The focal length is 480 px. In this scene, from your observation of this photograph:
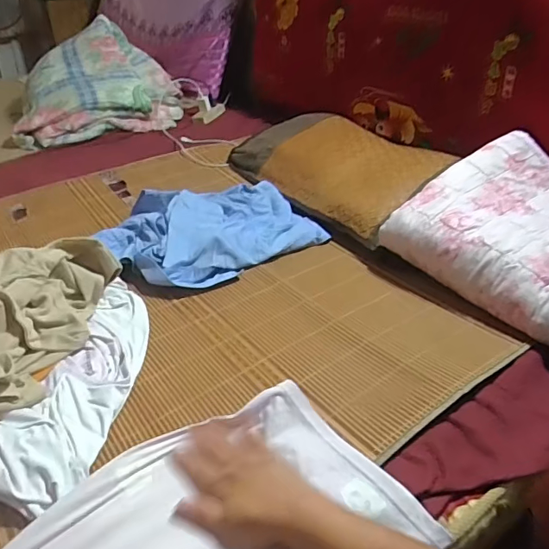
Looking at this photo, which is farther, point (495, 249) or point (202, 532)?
point (495, 249)

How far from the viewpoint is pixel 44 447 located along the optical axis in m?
0.53

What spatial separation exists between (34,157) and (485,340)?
1246 millimetres

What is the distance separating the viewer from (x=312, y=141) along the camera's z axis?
1125 mm

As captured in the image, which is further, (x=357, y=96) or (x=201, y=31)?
(x=201, y=31)

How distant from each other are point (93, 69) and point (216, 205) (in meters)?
0.82

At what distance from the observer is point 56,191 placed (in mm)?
1139

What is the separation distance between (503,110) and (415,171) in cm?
20.8

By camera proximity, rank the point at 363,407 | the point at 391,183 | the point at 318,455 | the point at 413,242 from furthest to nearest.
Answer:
the point at 391,183 > the point at 413,242 > the point at 363,407 > the point at 318,455

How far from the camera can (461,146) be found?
1053 millimetres

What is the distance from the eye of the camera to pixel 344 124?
1226 millimetres

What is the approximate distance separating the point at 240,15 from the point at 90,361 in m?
1.34

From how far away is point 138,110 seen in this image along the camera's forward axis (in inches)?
57.93

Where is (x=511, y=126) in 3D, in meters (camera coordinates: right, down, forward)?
(0.477, -0.298, 0.977)

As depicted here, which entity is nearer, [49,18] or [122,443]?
[122,443]

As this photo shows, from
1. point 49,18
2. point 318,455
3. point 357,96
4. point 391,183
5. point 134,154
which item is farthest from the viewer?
point 49,18

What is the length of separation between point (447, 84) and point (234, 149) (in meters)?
0.56

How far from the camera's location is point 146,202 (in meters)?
0.98

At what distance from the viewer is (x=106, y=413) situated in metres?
0.59

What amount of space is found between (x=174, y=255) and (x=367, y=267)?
0.35 metres

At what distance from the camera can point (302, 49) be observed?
1345 millimetres

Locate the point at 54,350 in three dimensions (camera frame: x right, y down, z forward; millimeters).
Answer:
(-311, 107, 686)

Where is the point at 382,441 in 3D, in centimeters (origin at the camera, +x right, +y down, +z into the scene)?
(12.6, 19.5, 56.5)
